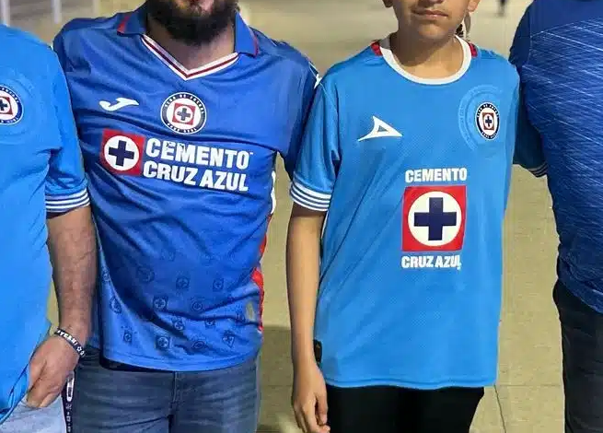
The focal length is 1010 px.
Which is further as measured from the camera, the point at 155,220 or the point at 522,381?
the point at 522,381

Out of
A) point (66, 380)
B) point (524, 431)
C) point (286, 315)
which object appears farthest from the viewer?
point (286, 315)

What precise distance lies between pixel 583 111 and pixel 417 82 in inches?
15.5

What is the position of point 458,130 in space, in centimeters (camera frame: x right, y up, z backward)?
(36, 20, -230)

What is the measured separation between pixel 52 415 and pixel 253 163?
692 millimetres

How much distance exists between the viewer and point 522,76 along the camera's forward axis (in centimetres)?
245

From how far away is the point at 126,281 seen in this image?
234 cm

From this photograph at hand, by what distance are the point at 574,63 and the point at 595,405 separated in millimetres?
847

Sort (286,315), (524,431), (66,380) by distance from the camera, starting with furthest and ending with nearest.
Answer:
(286,315), (524,431), (66,380)

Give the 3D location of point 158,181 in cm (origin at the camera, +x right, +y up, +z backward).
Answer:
(-31, 8, -229)

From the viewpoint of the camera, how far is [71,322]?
222cm

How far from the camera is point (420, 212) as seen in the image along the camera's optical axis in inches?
91.3

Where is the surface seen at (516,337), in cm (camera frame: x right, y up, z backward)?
(109, -61, -504)

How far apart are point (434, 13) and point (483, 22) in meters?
17.7

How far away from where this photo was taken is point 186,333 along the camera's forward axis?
234 cm

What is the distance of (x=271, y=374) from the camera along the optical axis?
4646 mm

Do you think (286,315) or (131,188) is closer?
(131,188)

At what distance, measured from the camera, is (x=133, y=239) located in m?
2.32

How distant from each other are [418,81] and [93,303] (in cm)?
89

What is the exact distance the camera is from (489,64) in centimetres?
236

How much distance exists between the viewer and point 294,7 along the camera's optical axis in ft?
76.4

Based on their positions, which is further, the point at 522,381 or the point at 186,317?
the point at 522,381

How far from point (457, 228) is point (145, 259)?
28.0 inches
